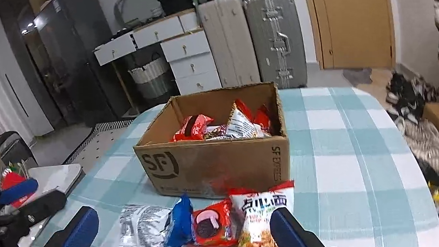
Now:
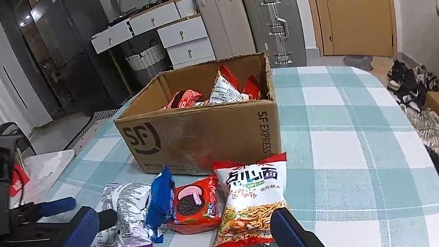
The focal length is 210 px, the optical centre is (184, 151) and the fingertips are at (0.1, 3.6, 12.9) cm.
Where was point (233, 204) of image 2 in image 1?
[248, 228]
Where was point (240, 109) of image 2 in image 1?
[256, 143]
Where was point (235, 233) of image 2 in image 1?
out of view
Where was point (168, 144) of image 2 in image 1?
[186, 171]
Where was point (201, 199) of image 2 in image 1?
[218, 223]
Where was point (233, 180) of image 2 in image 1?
[248, 207]
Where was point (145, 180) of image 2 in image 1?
[163, 203]
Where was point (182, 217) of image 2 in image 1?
[201, 239]
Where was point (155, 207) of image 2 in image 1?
[177, 231]
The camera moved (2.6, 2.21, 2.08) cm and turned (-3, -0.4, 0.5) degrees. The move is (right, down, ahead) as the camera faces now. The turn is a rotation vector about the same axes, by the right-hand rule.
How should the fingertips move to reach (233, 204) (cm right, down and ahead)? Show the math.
Same point in image 1: (248, 228)
Lens distortion: too large to triangulate
Estimated depth: about 19.8 cm
Right of the camera: about 4.8 cm
Down from the camera: about 5.2 cm
Offset = (right, down, depth) - fingertips = (4.8, 5.2, 19.8) - (0.1, 3.6, 12.9) = (4.7, 1.6, 6.9) cm
Between the fingers? no
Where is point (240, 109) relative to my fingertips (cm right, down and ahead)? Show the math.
Same point in image 1: (256, 143)
Lens distortion: too large to triangulate
Estimated depth: about 20.8 cm
Right of the camera: about 5.8 cm
Down from the camera: about -4.4 cm
Offset = (right, down, depth) - fingertips = (5.8, -4.4, 20.8) - (0.1, 3.6, 12.9) = (5.7, -8.0, 7.9) cm
Between the fingers? no
